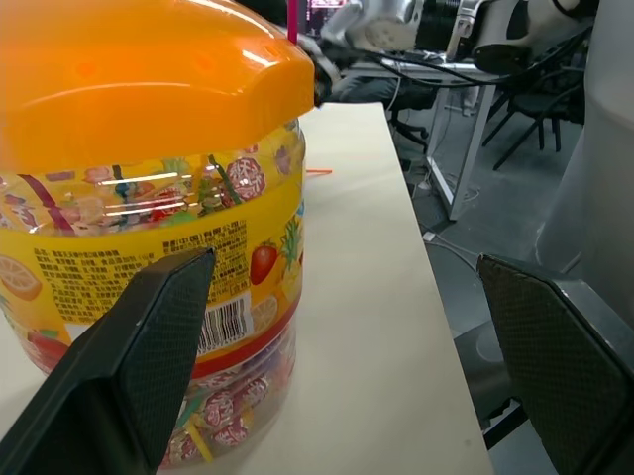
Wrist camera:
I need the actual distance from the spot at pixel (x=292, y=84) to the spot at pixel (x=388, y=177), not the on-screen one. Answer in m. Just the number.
0.442

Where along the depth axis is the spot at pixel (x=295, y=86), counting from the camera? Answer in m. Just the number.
0.125

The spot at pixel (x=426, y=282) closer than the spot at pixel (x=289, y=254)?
No

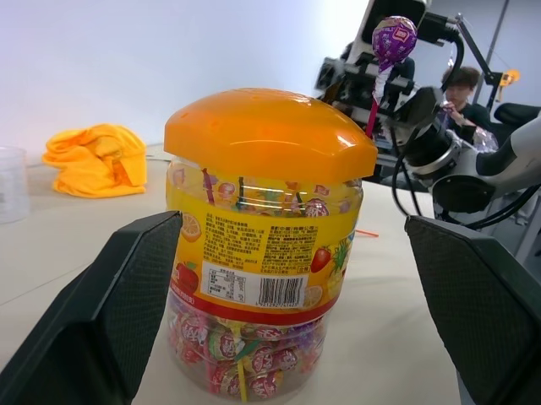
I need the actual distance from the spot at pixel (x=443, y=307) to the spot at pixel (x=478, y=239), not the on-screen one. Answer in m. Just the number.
0.020

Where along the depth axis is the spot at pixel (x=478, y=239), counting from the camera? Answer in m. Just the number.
0.073

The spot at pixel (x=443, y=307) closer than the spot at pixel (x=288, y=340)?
Yes

